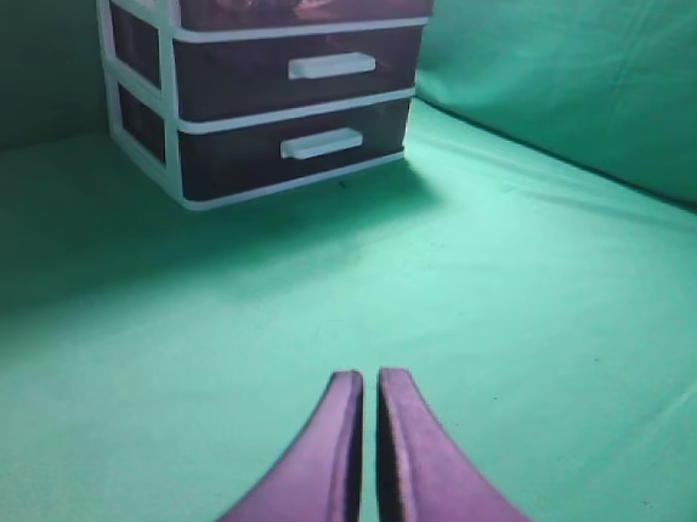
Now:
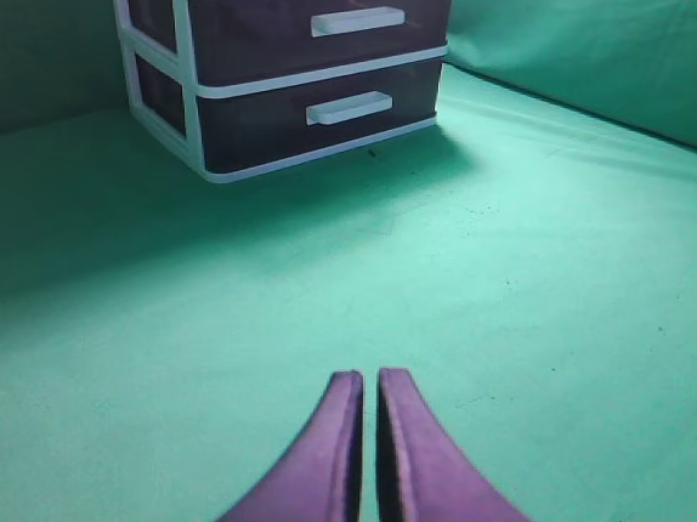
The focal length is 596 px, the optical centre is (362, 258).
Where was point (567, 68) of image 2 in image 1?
[527, 110]
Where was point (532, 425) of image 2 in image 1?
[477, 447]
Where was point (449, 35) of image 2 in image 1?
[419, 75]
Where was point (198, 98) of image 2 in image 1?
[179, 133]
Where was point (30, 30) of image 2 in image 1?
[18, 59]
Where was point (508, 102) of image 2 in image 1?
[472, 139]
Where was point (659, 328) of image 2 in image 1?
[596, 359]
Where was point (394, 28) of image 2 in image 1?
[365, 73]
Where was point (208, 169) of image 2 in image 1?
[186, 197]
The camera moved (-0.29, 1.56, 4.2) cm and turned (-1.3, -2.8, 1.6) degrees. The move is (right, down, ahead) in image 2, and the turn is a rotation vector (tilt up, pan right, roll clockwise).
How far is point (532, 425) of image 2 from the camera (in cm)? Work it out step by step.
Same point in image 1: (477, 447)
Lens distortion: small
Without the rotation = (477, 447) rotated by (1.3, 2.8, -1.6) degrees = (512, 430)
Shift in x = 512 − 532 = -20 px
Pixels from centre = 512 − 362 = 150 px
Depth = (focal length × move right − pixels from centre × move ahead) ÷ shift = (596 × (-0.29) − 150 × 4.2) ÷ (-20) = (-172.84 − 630) ÷ (-20) = -802.84 ÷ (-20) = 40.1 cm
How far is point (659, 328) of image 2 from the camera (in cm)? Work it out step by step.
Same point in image 1: (596, 359)
Lens distortion: small
Without the rotation = (596, 359) rotated by (1.3, 2.8, -1.6) degrees = (632, 340)
Shift in x = 632 − 659 = -27 px
Pixels from centre = 632 − 362 = 270 px
Depth = (focal length × move right − pixels from centre × move ahead) ÷ shift = (596 × (-0.29) − 270 × 4.2) ÷ (-27) = (-172.84 − 1134) ÷ (-27) = -1306.84 ÷ (-27) = 48.4 cm
